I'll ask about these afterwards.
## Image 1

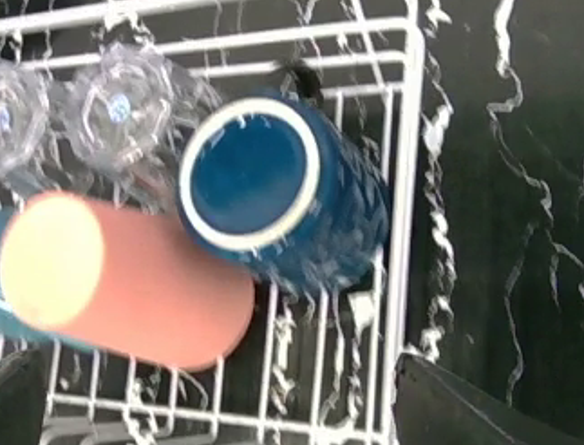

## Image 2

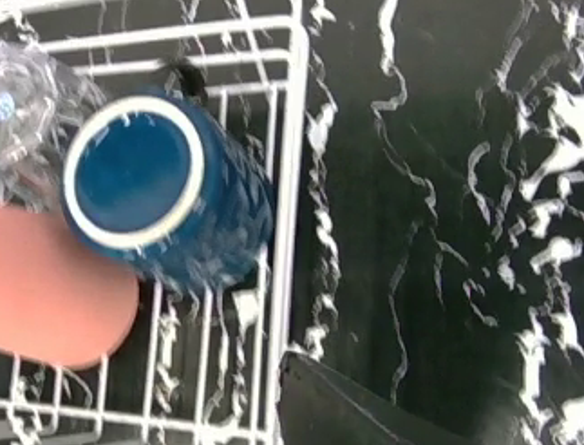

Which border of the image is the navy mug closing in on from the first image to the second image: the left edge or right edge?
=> left edge
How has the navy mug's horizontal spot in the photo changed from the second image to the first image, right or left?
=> right
